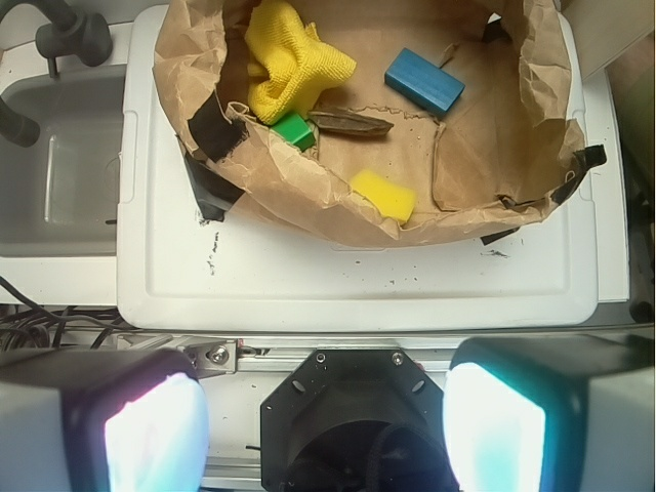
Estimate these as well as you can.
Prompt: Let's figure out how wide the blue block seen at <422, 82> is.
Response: about 3.3 cm

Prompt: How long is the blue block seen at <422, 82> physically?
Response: about 6.2 cm

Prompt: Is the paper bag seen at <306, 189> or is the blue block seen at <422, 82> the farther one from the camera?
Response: the blue block

